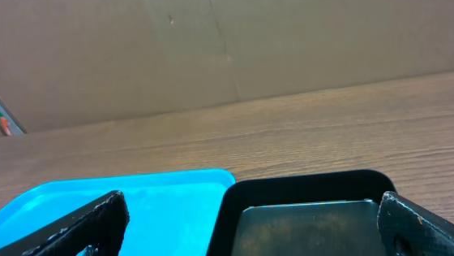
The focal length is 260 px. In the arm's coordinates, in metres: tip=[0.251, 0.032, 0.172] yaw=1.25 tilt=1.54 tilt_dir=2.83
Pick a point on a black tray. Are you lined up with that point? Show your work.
Black tray: at (302, 184)
Spot straight below the gripper: below the image
Offset right in the image ≈ 0.025 m
Offset up in the image ≈ 0.173 m
Image right, in the arm's axes = (cos(yaw), sin(yaw)) = (cos(1.25), sin(1.25)) = (0.315, 0.949)
Image up, in the arm's axes = (-sin(yaw), cos(yaw)) = (-0.949, 0.315)
Move = offset right * image right + offset up * image up = 0.025 * (0.315, 0.949) + 0.173 * (-0.949, 0.315) = (-0.156, 0.078) m
Target = tip + move = (0.251, 0.032) + (-0.156, 0.078) = (0.095, 0.110) m
Distance to move = sqrt((-0.156)^2 + 0.078^2) = 0.174 m
Lined up (within 0.02 m)? 0.174 >= 0.02, so no
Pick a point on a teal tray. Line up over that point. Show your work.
Teal tray: at (156, 195)
Spot straight below the gripper: below the image
Offset right in the image ≈ -0.195 m
Offset up in the image ≈ 0.231 m
Image right, in the arm's axes = (cos(yaw), sin(yaw)) = (cos(1.25), sin(1.25)) = (0.315, 0.949)
Image up, in the arm's axes = (-sin(yaw), cos(yaw)) = (-0.949, 0.315)
Move = offset right * image right + offset up * image up = -0.195 * (0.315, 0.949) + 0.231 * (-0.949, 0.315) = (-0.281, -0.112) m
Target = tip + move = (0.251, 0.032) + (-0.281, -0.112) = (-0.030, -0.080) m
Distance to move = sqrt((-0.281)^2 + (-0.112)^2) = 0.302 m
Lined up to begin with (within 0.02 m)? 0.302 >= 0.02, so no
